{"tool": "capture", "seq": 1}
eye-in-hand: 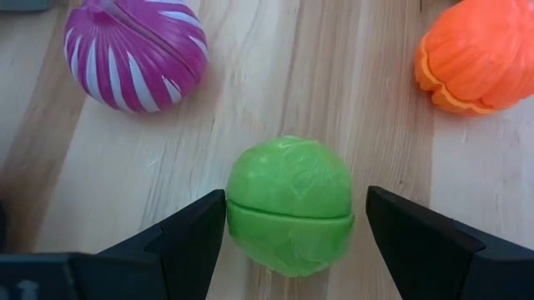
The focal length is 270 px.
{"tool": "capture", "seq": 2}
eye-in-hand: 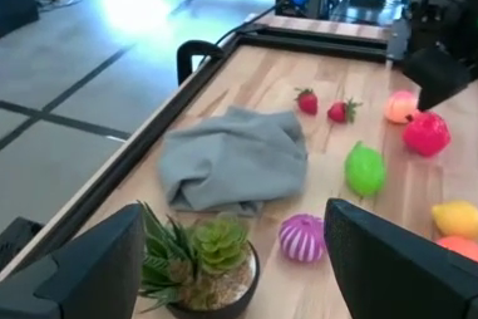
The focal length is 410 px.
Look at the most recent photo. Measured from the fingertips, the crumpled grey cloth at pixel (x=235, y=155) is forty-one centimetres away.
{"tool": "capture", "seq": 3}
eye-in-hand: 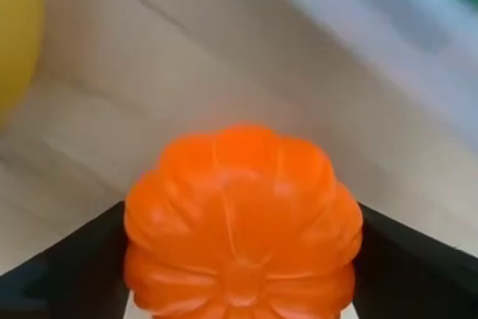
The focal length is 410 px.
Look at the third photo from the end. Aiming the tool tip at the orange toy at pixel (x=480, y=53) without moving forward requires seven centimetres to the right and six centimetres up.
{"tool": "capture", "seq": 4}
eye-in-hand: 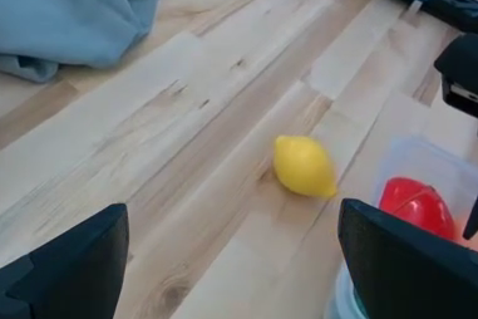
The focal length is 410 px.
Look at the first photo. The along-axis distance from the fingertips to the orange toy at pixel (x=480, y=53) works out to two centimetres.
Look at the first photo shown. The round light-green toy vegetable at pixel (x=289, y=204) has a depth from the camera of nine centimetres.
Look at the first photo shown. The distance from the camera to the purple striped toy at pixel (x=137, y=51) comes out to ten centimetres.
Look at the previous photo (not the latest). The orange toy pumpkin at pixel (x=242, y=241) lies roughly three centimetres from the fingertips.
